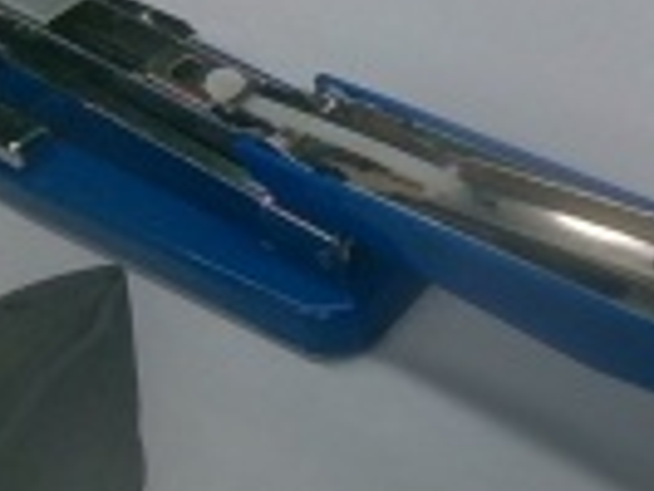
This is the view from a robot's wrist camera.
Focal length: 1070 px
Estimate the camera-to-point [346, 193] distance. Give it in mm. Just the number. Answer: 182
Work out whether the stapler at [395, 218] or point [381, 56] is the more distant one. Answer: point [381, 56]
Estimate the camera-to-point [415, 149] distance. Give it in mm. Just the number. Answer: 187
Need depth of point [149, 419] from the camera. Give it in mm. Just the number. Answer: 196
